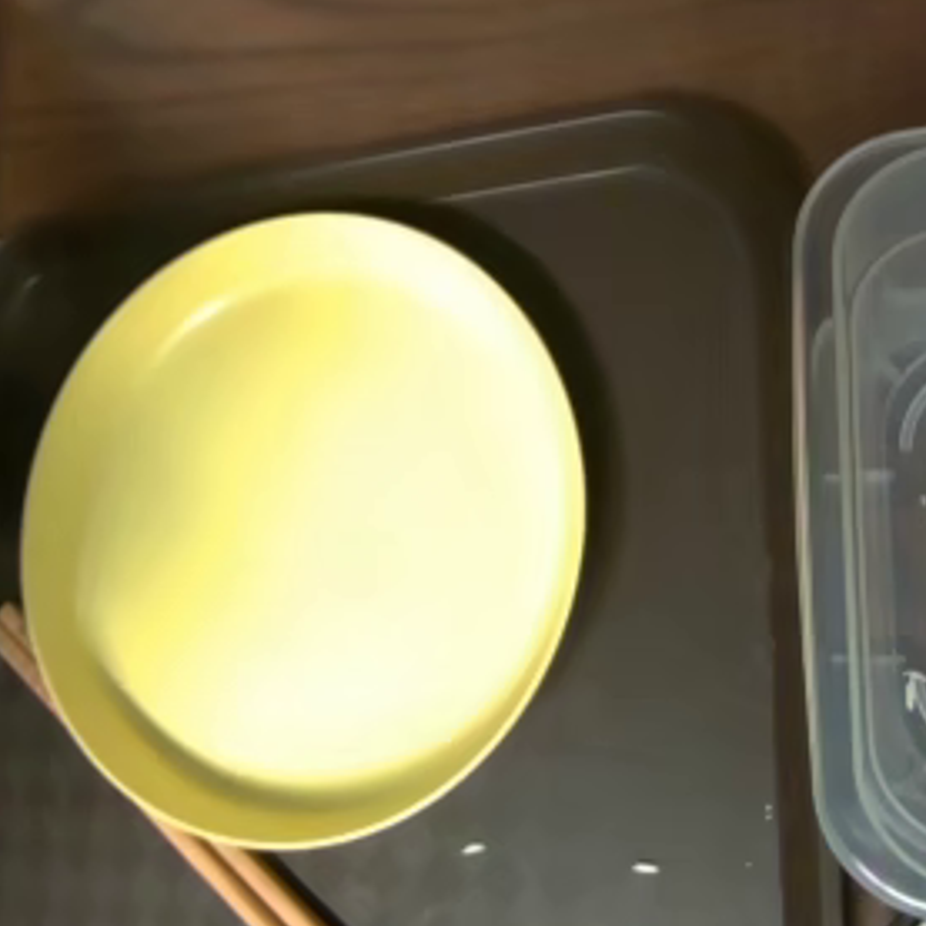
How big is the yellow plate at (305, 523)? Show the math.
True size ≈ 18.6 cm
Edge pixels: (304, 215), (304, 844)
Size in pixels = 844 - 215 = 629 px
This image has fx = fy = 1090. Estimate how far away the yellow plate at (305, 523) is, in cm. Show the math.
Depth = focal length × true size / size in pixels = 1090 × 18.6 / 629 = 32.2 cm
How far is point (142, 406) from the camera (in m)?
0.354
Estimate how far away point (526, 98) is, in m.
0.332
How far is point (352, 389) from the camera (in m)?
0.333
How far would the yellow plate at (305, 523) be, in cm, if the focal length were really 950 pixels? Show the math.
Depth = focal length × true size / size in pixels = 950 × 18.6 / 629 = 28.1 cm
